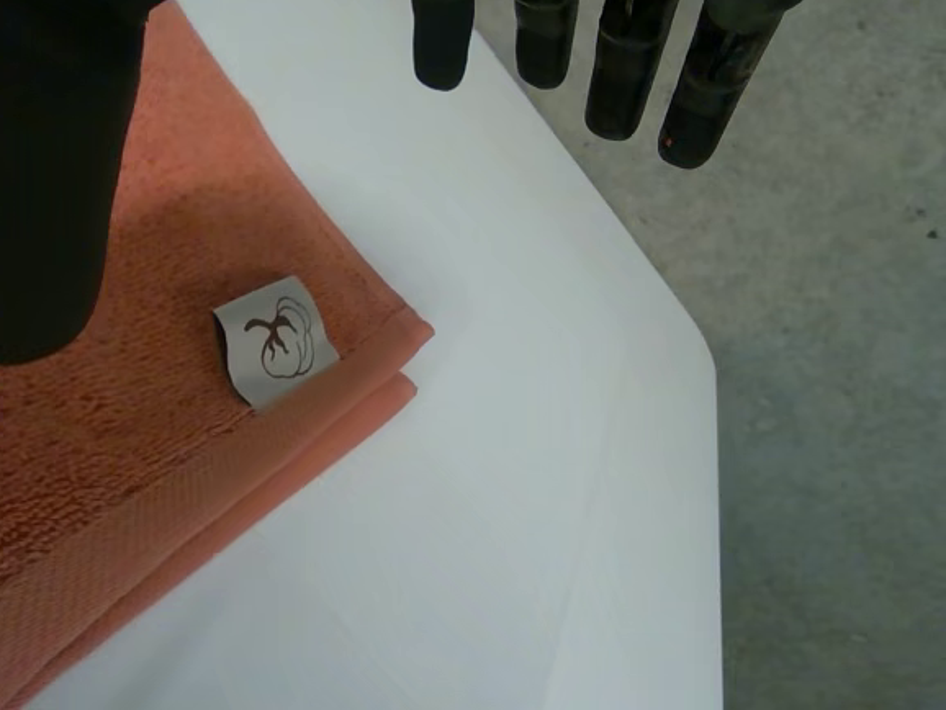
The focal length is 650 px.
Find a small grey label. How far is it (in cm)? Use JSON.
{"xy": [277, 342], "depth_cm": 20.4}
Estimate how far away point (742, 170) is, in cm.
59.4
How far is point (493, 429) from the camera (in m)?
0.292
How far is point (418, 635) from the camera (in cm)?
20.5
